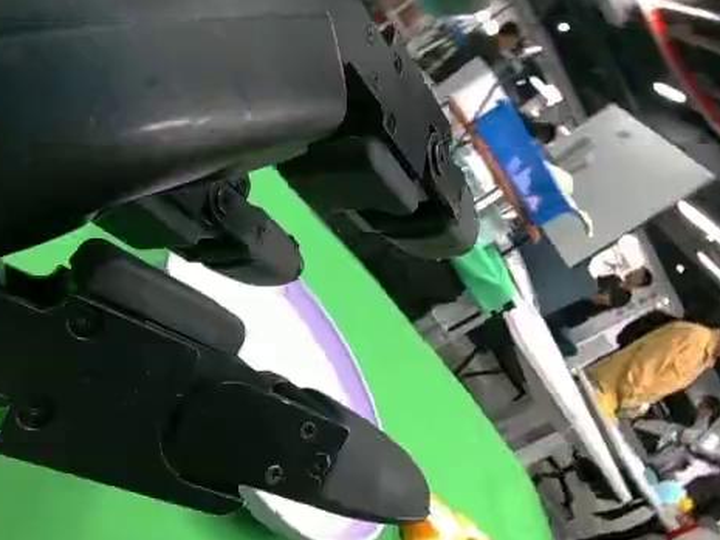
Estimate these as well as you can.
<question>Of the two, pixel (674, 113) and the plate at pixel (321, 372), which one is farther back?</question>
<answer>pixel (674, 113)</answer>
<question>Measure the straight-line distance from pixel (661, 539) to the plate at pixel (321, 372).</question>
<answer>roughly 2.84 m</answer>
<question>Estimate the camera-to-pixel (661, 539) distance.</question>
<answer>roughly 2.64 m</answer>
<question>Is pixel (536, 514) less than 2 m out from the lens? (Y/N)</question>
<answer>Y</answer>
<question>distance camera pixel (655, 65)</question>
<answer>roughly 5.95 m</answer>
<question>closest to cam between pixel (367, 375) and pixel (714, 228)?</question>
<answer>pixel (367, 375)</answer>
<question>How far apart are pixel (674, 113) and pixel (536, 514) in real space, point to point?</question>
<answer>roughly 6.26 m</answer>
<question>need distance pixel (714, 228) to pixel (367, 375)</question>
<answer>roughly 6.02 m</answer>
